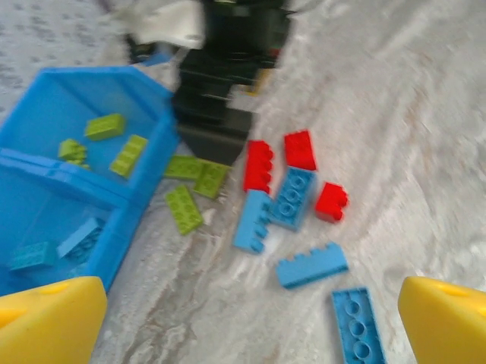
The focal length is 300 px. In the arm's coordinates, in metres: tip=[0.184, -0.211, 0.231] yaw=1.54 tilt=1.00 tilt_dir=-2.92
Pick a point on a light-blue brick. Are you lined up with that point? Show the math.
Light-blue brick: pixel (252, 231)
Going straight down, the gripper lands at: (335, 326)
Error right in the picture ≈ -0.069 m
Error up in the picture ≈ 0.089 m
Picture right, in the arm's axes = (cos(yaw), sin(yaw)) = (cos(1.54), sin(1.54)) = (0.031, 1.000)
Picture up, in the arm's axes = (-sin(yaw), cos(yaw)) = (-1.000, 0.031)
Move = error right × picture right + error up × picture up = -0.069 × (0.031, 1.000) + 0.089 × (-1.000, 0.031) = (-0.091, -0.066) m
New position = tip + move = (0.184, -0.211) + (-0.091, -0.066) = (0.093, -0.277) m
Distance to move = √((-0.091)² + (-0.066)²) = 0.112 m
Lined up (within 0.02 m)? 0.112 ≥ 0.02, so no
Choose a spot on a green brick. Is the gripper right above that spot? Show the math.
Green brick: pixel (187, 218)
Going straight down, the gripper lands at: (335, 326)
Error right in the picture ≈ -0.160 m
Error up in the picture ≈ 0.124 m
Picture right, in the arm's axes = (cos(yaw), sin(yaw)) = (cos(1.54), sin(1.54)) = (0.031, 1.000)
Picture up, in the arm's axes = (-sin(yaw), cos(yaw)) = (-1.000, 0.031)
Move = error right × picture right + error up × picture up = -0.160 × (0.031, 1.000) + 0.124 × (-1.000, 0.031) = (-0.129, -0.156) m
New position = tip + move = (0.184, -0.211) + (-0.129, -0.156) = (0.055, -0.367) m
Distance to move = √((-0.129)² + (-0.156)²) = 0.202 m
Lined up (within 0.02 m)? 0.202 ≥ 0.02, so no
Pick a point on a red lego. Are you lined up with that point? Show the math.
Red lego: pixel (299, 153)
Going straight down, the gripper lands at: (335, 326)
Error right in the picture ≈ -0.016 m
Error up in the picture ≈ 0.180 m
Picture right, in the arm's axes = (cos(yaw), sin(yaw)) = (cos(1.54), sin(1.54)) = (0.031, 1.000)
Picture up, in the arm's axes = (-sin(yaw), cos(yaw)) = (-1.000, 0.031)
Move = error right × picture right + error up × picture up = -0.016 × (0.031, 1.000) + 0.180 × (-1.000, 0.031) = (-0.180, -0.010) m
New position = tip + move = (0.184, -0.211) + (-0.180, -0.010) = (0.004, -0.221) m
Distance to move = √((-0.180)² + (-0.010)²) = 0.180 m
Lined up (within 0.02 m)? 0.180 ≥ 0.02, so no
